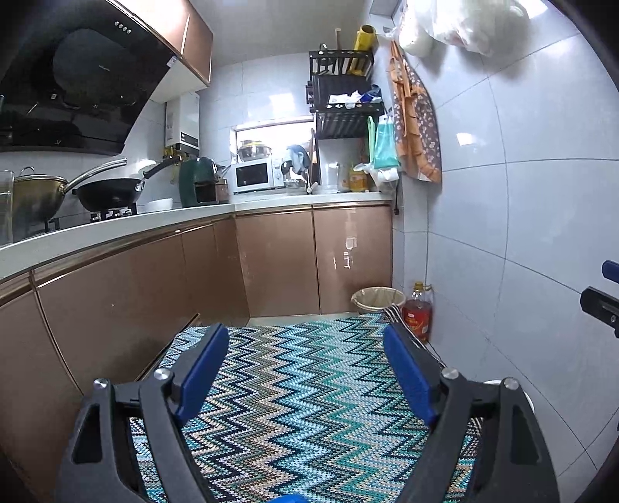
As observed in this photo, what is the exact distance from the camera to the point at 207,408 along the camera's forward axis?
0.327 m

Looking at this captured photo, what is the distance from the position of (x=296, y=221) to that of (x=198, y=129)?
1.201m

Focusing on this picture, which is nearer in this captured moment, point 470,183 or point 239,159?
point 470,183

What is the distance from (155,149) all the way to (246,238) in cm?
92.7

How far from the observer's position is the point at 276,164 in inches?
67.37

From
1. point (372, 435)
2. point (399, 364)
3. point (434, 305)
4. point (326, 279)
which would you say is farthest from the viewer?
point (326, 279)

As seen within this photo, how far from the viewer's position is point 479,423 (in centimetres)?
22.1

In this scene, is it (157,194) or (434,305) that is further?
(157,194)

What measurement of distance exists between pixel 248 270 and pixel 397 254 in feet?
2.851

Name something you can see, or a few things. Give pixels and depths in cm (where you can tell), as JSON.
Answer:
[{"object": "shiny metal pot", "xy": [35, 195]}, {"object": "black wok", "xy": [110, 194], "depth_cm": 62.9}, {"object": "woven cloth", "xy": [301, 387], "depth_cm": 38.2}, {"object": "boxy white microwave", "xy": [253, 176], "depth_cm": 175.8}]

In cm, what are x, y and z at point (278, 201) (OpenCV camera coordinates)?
(-15.3, -32.6, 128.8)

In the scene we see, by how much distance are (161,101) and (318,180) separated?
1.383 meters

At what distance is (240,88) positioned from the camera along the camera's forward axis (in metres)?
1.603

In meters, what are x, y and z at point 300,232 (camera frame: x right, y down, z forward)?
(-0.031, -0.153, 1.327)

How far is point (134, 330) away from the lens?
45.4 cm

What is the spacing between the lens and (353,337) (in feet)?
1.725

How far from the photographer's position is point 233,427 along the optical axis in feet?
0.954

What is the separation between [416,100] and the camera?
812 mm
